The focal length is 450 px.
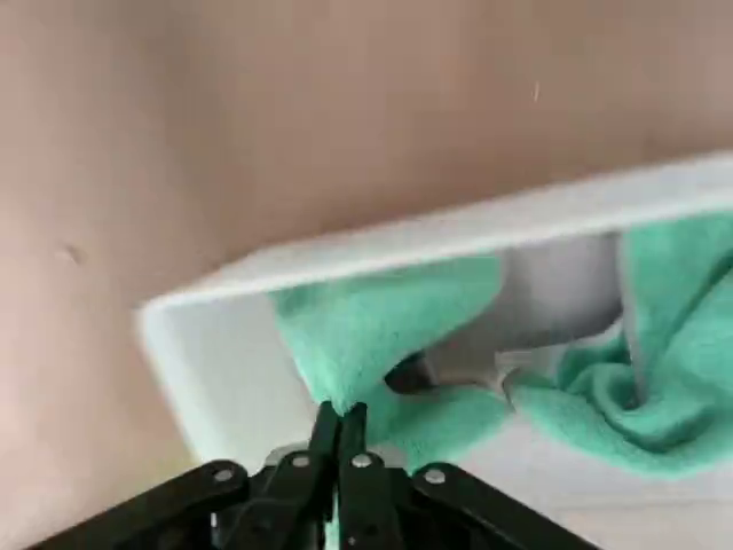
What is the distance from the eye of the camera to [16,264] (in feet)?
1.060

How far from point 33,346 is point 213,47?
0.922 ft

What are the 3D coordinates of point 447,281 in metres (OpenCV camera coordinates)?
(0.031, 0.000, 0.176)

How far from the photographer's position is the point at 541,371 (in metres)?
0.277

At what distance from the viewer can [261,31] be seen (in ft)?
0.767

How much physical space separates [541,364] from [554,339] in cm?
1.8

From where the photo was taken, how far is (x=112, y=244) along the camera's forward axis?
303 mm

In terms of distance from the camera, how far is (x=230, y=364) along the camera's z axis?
0.768ft

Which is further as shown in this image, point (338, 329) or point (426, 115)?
point (426, 115)

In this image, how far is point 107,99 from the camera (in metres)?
0.263

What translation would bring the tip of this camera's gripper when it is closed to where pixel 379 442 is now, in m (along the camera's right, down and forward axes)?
(0.012, 0.010, 0.011)

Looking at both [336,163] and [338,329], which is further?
[336,163]

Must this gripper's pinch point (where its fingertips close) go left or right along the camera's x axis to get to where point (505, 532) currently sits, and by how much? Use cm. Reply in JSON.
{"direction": "right", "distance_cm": 3.4}

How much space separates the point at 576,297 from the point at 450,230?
0.361 feet

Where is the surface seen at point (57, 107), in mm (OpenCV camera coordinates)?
(-191, -107, 270)

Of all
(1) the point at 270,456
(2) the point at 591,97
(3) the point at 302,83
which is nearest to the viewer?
(1) the point at 270,456

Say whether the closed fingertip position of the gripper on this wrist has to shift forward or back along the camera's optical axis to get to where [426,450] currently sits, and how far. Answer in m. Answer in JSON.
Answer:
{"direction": "forward", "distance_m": 0.026}

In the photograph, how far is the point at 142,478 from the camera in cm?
39.4

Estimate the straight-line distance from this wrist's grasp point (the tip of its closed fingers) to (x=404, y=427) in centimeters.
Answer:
3.6

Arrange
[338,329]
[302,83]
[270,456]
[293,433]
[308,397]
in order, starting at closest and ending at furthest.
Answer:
[270,456] → [338,329] → [302,83] → [293,433] → [308,397]

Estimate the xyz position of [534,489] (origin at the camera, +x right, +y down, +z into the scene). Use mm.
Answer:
(119, 150, 317)

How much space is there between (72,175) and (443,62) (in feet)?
0.797

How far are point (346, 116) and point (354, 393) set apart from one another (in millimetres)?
160

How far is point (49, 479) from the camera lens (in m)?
0.419

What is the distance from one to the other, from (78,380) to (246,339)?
0.206 meters

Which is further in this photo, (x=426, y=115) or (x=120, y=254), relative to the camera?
(x=120, y=254)

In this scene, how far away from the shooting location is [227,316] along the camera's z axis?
0.772 feet
